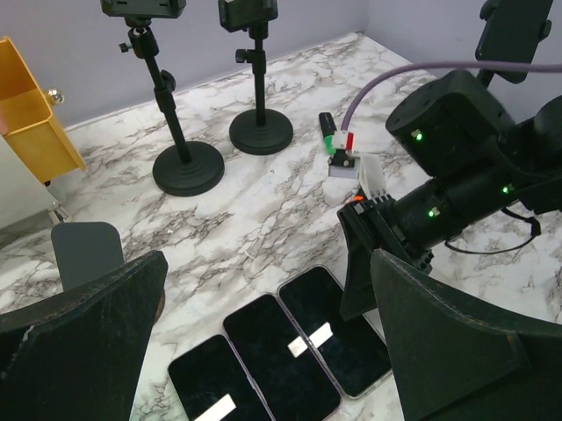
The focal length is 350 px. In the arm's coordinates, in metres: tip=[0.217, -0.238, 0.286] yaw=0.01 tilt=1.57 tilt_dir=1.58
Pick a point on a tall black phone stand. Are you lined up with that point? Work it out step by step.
Tall black phone stand: pixel (188, 168)
Going straight down, the gripper lands at: (269, 397)
Gap right in the picture ≈ -0.133 m
Gap up in the picture ≈ 0.313 m
Picture right, in the arm's axes = (cos(yaw), sin(yaw)) = (cos(0.01), sin(0.01)) = (1.000, 0.010)
Picture up, in the arm's axes = (-sin(yaw), cos(yaw)) = (-0.010, 1.000)
Move = gap right × picture right + gap up × picture up = -0.133 × (1.000, 0.010) + 0.313 × (-0.010, 1.000) = (-0.136, 0.312) m
Goal = tip + move = (0.217, -0.238) + (-0.136, 0.312) = (0.081, 0.074) m
Length of the move = √((-0.136)² + 0.312²) = 0.340 m
Lined up (within 0.02 m)? 0.340 ≥ 0.02, so no
